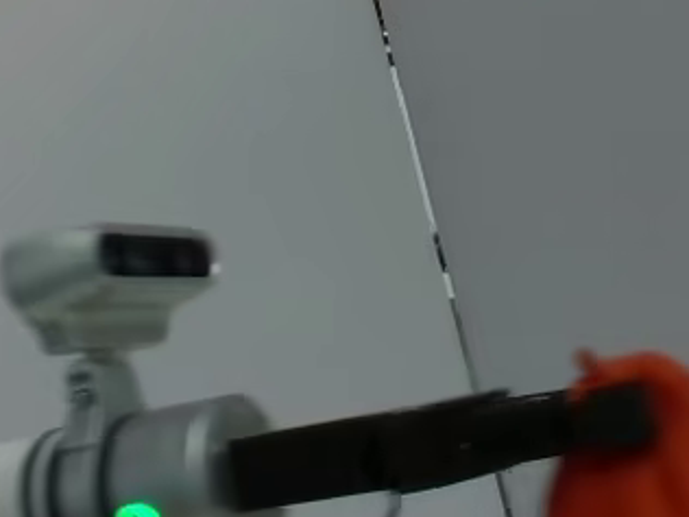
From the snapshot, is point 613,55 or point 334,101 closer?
point 613,55

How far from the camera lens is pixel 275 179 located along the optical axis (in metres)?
0.971

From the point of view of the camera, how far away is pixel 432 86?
977 millimetres

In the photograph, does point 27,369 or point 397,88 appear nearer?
point 27,369

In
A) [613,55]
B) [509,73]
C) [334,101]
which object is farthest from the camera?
[334,101]

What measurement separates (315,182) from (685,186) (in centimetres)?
30.2

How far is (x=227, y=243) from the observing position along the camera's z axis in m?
0.952

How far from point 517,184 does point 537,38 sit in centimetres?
10.4

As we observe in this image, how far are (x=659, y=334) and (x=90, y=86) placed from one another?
0.422m

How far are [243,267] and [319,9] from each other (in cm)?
20.7

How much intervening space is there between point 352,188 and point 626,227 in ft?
0.790

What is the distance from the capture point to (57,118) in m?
0.916

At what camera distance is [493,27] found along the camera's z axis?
89.9 cm

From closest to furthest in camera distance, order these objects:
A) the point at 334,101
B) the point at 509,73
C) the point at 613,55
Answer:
1. the point at 613,55
2. the point at 509,73
3. the point at 334,101

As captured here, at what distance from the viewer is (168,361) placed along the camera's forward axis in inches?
36.50

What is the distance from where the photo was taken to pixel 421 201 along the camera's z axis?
3.326 feet

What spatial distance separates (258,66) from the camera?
3.203ft

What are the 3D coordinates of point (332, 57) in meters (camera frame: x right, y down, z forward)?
(-0.009, -0.152, 1.000)

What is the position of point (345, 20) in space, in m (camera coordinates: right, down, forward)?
(0.001, -0.181, 1.008)

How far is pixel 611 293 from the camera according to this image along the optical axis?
33.46 inches

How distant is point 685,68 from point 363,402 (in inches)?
13.97

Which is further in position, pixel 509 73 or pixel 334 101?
pixel 334 101

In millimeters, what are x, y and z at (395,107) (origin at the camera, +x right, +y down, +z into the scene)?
(39, -115, 1015)
